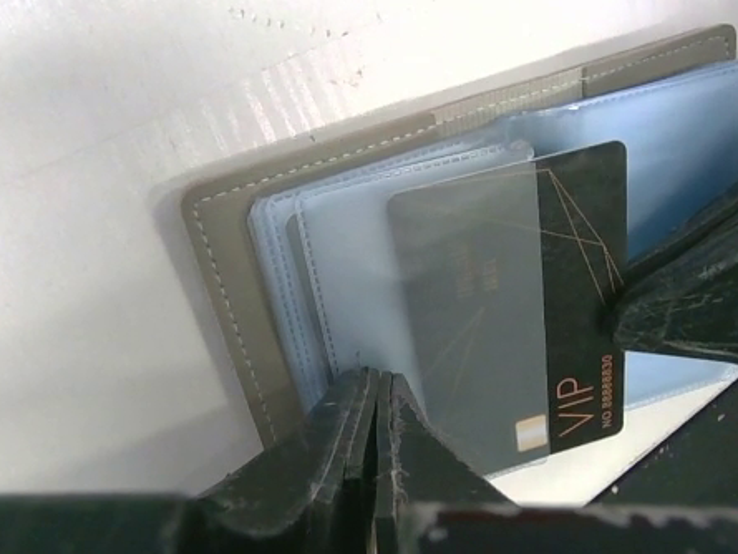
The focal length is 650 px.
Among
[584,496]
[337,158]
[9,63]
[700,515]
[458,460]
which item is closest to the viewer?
[700,515]

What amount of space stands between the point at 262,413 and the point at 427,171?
0.219 ft

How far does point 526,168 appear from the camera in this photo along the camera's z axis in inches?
5.46

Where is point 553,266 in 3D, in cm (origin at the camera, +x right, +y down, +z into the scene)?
(4.3, -0.3, 14.9)

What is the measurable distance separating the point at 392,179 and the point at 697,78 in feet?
0.28

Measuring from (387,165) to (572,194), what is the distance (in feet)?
0.14

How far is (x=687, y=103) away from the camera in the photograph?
15.9cm

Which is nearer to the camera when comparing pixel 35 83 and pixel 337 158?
pixel 35 83

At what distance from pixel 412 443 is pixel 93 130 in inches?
3.21

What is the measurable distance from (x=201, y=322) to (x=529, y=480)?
12.0 centimetres

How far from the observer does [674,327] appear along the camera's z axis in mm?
149

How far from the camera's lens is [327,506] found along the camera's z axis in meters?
0.07

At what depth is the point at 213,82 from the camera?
0.418ft

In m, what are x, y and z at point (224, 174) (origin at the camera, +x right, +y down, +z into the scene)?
(-0.029, -0.021, 0.132)

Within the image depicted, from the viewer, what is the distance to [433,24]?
14.4cm

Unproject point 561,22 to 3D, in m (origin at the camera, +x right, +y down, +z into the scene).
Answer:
(0.047, -0.062, 0.158)

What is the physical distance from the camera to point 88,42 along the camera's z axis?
117 mm

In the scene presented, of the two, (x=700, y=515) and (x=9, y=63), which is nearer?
(x=700, y=515)

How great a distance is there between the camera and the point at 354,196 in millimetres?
135

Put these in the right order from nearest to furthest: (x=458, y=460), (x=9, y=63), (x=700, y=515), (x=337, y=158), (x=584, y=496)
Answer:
(x=700, y=515), (x=458, y=460), (x=9, y=63), (x=337, y=158), (x=584, y=496)

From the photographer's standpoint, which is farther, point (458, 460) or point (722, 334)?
point (722, 334)

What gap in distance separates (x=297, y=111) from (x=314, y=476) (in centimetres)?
8.1

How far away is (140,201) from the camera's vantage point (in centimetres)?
12.8
